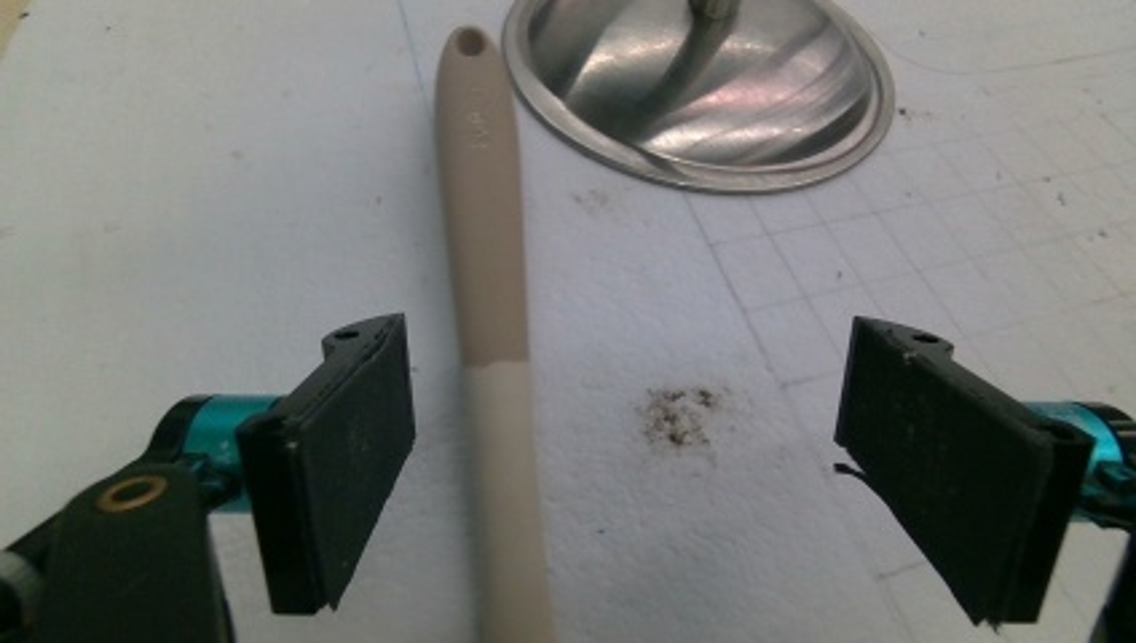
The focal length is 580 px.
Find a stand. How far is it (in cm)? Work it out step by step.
Pixel: (703, 89)
Edges: (523, 97), (893, 97)
Size in the image = 893 - 523 = 370 px
Actual size ≈ 13.8 cm
Distance from the camera = focal length · actual size / size in the image = 580 · 13.8 / 370 = 21.6 cm
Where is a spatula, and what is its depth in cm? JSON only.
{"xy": [488, 336], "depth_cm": 14.9}
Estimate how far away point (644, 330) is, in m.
0.16
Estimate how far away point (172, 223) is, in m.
0.16
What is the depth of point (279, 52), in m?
0.21
